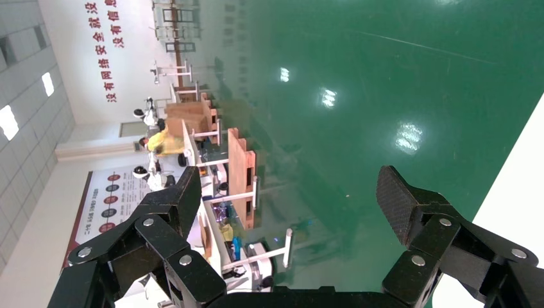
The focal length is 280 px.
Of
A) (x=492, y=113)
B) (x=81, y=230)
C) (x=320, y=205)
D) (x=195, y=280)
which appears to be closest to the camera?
(x=195, y=280)

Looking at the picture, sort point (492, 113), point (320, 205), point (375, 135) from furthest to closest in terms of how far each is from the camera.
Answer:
point (320, 205), point (375, 135), point (492, 113)

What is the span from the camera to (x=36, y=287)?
10.010 feet

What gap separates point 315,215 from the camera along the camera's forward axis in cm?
64.8

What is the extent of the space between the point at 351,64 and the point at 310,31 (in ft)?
0.487

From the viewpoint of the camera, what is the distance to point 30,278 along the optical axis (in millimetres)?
3104

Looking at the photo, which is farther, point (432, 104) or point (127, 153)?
point (127, 153)

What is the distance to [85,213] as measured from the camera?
383.5 centimetres

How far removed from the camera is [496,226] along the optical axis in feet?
0.923

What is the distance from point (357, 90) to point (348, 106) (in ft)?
0.115

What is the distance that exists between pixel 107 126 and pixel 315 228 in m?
5.318

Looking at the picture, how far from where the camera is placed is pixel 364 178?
46.6cm

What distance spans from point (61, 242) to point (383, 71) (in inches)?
169.87

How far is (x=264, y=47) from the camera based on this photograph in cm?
77.7

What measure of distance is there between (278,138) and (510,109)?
0.567 metres

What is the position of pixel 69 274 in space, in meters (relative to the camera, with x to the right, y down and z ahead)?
(-0.060, 0.035, 0.082)

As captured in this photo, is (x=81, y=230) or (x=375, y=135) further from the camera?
(x=81, y=230)

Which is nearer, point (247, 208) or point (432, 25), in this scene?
point (432, 25)

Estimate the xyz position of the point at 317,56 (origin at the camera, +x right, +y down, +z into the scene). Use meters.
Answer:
(0.087, -0.194, 0.536)

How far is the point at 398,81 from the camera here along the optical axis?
368 millimetres

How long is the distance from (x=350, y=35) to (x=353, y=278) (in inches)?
17.56

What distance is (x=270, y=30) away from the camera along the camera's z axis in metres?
0.722

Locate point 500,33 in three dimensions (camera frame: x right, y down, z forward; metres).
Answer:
(0.209, -0.114, 0.254)
